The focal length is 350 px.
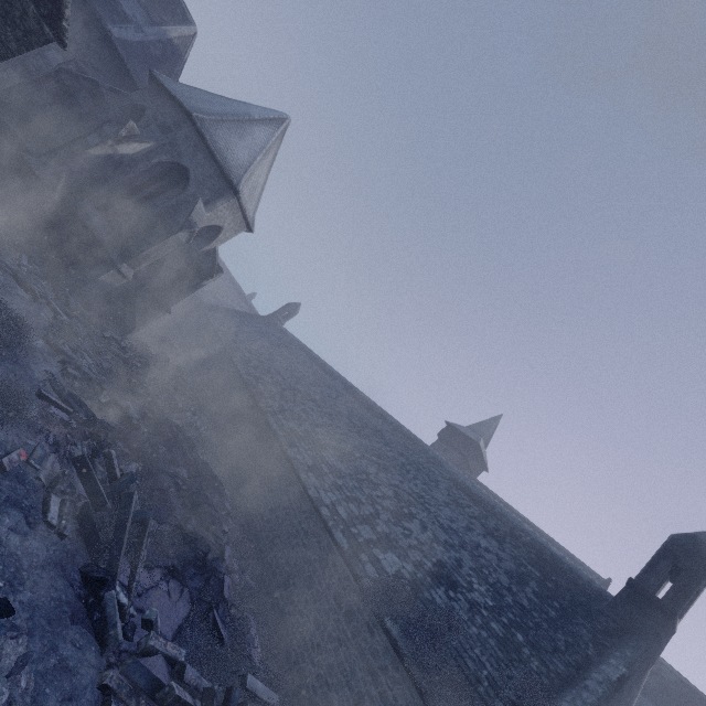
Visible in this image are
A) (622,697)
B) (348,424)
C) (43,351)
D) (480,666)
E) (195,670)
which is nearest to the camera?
(195,670)

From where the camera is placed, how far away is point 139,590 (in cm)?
620

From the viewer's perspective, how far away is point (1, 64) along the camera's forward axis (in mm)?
13266

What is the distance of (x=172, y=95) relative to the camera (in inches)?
516

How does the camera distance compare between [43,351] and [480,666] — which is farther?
[43,351]

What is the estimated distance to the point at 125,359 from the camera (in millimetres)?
12844

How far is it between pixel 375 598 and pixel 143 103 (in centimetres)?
1813

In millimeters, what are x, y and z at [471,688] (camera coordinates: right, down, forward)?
(2674, 7575, 7961)

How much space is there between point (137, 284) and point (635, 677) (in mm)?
22104

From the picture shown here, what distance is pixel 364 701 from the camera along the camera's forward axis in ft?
26.4

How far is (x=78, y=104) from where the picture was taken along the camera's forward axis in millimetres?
12680

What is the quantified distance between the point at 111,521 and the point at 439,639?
25.8ft

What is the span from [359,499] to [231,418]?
9.57 m

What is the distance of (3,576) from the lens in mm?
4566

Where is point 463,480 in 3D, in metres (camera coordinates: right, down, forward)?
(5.64, 6.49, 17.97)

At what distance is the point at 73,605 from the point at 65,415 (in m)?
4.40

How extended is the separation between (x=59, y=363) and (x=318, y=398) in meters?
15.1

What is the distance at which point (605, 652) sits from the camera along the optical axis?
997 centimetres

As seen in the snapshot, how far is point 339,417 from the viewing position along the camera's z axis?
21062mm

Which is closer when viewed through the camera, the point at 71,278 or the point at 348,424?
the point at 71,278

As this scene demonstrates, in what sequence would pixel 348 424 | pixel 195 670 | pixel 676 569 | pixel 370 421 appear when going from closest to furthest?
pixel 195 670, pixel 676 569, pixel 348 424, pixel 370 421

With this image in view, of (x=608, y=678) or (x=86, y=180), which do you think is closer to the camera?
(x=608, y=678)

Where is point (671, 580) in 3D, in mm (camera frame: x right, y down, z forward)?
(11403, 8162, 12648)
